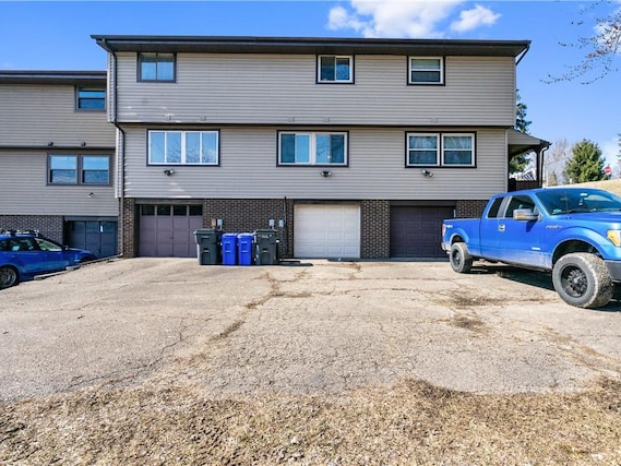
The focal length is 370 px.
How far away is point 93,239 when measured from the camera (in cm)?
1594

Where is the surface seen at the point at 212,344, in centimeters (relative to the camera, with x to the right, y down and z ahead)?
(-116, 132, 437)

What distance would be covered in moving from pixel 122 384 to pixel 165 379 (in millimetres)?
356

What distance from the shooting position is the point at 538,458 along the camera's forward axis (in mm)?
2176

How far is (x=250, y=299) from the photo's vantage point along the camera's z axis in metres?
6.88

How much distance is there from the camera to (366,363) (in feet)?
12.0

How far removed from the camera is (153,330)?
4987mm

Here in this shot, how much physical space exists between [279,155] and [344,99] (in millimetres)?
3163

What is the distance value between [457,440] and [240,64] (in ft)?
46.1

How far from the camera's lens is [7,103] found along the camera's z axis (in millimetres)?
15778

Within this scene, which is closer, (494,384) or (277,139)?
(494,384)

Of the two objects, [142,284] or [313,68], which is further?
[313,68]

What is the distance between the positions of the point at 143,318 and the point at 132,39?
38.6 feet

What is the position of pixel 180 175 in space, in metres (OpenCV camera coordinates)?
(-4.86, -2.17, 13.87)

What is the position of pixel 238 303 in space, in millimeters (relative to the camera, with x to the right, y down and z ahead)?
(-1269, 1256, 6512)

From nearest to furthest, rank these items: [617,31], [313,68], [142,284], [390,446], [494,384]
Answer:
[390,446]
[494,384]
[617,31]
[142,284]
[313,68]

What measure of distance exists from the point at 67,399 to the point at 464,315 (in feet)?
16.3

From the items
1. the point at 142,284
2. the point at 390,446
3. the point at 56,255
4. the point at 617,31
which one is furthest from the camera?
the point at 56,255

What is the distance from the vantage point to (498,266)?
1054 cm

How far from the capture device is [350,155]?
45.3 feet

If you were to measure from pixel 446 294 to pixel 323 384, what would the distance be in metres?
4.65

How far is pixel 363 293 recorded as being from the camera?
24.0ft

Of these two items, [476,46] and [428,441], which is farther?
[476,46]
